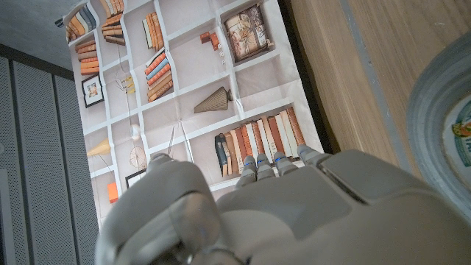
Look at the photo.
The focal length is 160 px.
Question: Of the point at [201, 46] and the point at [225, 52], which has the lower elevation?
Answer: point at [225, 52]

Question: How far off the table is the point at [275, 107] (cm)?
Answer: 12.9

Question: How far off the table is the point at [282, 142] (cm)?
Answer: 13.6

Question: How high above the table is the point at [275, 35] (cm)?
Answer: 7.2

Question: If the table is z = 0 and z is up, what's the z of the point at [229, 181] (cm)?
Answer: 31.4

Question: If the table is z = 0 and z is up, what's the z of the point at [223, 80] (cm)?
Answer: 25.8

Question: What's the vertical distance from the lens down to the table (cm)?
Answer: 17.6

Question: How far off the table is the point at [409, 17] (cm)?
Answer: 0.0

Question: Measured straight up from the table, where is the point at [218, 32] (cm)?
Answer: 23.5

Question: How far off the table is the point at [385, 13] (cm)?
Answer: 0.0

